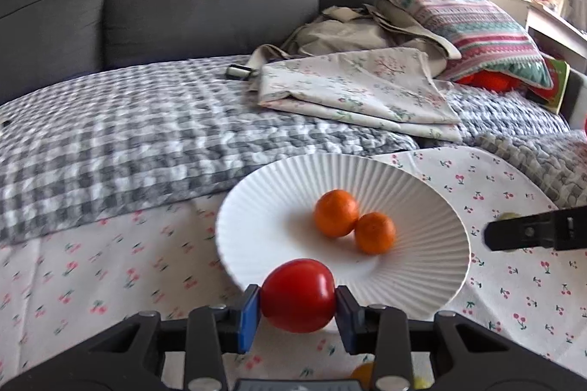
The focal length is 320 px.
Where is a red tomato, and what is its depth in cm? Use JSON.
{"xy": [298, 301], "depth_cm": 13.2}
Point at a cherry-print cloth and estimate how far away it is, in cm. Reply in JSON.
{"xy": [88, 272], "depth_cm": 25.1}
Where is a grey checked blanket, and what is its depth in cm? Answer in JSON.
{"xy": [110, 135], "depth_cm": 32.5}
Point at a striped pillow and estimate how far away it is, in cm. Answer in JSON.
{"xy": [474, 28], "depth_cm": 50.9}
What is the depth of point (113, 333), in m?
0.078
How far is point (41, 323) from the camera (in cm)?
20.2
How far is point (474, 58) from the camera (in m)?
0.503
